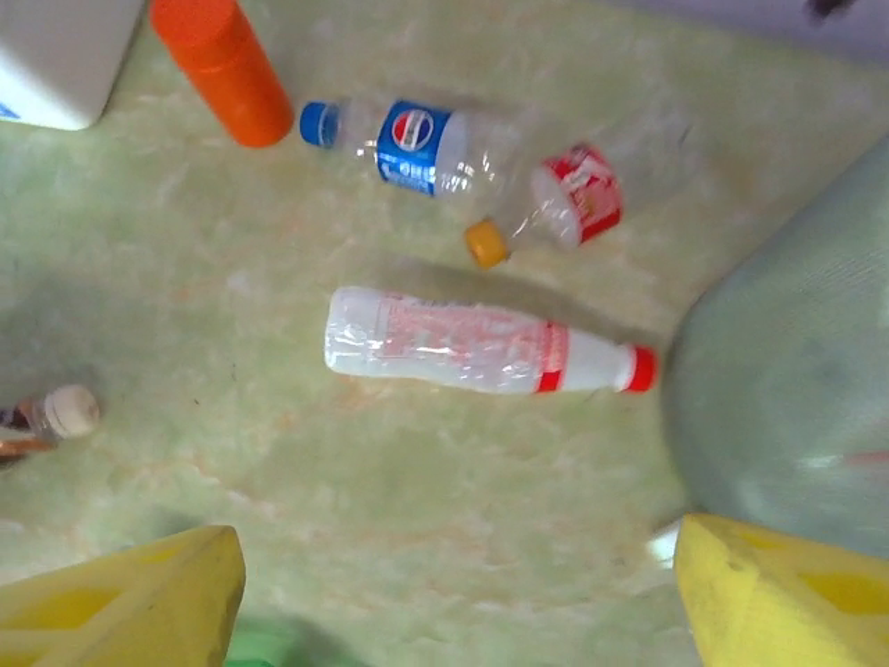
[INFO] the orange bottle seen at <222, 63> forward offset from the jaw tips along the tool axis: 29.6 centimetres
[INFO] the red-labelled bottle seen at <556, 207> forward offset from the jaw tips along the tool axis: 26.8 centimetres
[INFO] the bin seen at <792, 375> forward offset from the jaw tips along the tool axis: 11.9 centimetres
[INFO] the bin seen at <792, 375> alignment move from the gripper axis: 13.6 centimetres right / 3.3 centimetres down
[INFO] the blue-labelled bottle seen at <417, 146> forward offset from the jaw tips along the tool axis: 29.4 centimetres
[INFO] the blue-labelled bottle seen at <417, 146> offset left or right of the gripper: 2.2 centimetres left
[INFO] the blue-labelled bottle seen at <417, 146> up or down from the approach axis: Up
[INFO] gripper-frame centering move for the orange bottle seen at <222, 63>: 13.9 centimetres left / 8.5 centimetres up
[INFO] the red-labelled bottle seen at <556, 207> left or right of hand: Right
